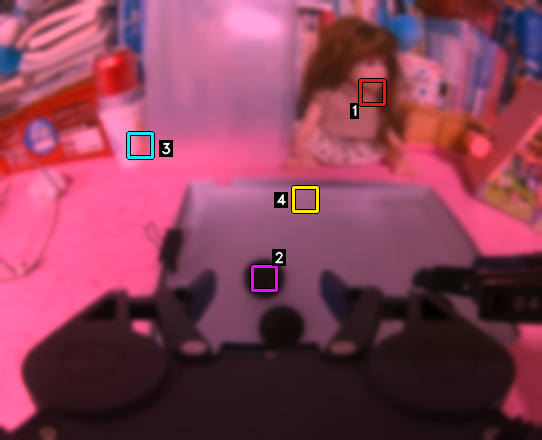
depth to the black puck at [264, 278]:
20.0 cm
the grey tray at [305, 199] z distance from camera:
27.9 cm
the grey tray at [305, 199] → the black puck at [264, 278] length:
11.3 cm
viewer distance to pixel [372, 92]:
31.8 cm
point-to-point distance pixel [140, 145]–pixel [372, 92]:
35.5 cm
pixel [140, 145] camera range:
34.0 cm
